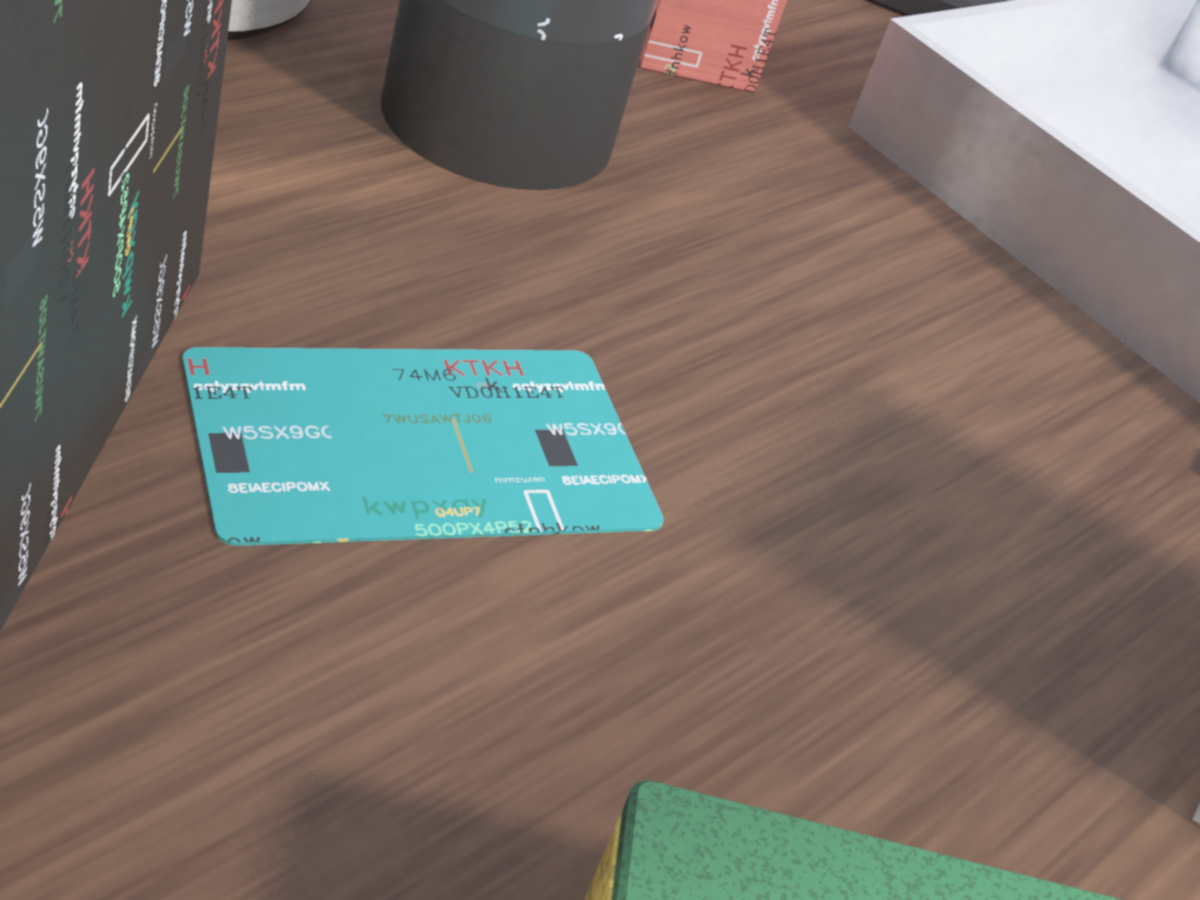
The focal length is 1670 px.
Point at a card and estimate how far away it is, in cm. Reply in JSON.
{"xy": [410, 445], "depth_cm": 32.3}
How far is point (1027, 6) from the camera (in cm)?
48.4
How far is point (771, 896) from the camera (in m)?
0.217
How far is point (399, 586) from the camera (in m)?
0.295
